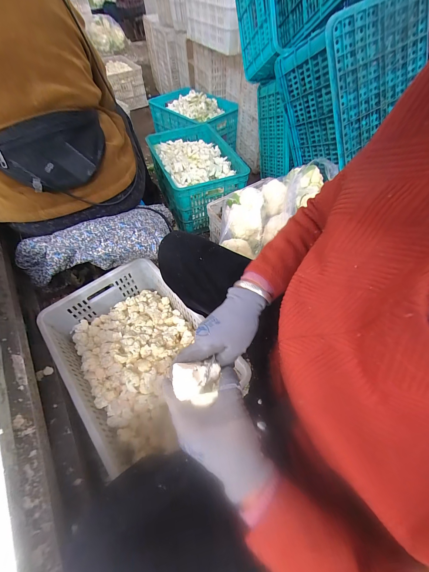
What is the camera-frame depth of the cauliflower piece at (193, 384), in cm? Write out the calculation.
Opposite edges: (205, 359), (205, 406)
Physical size across the view ≈ 5.9 cm
Size in the image = 406 − 359 = 47 px
Focal length ≈ 240 px
Distance = focal length × physical size / size in the image = 240 × 5.9 / 47 = 30.1 cm
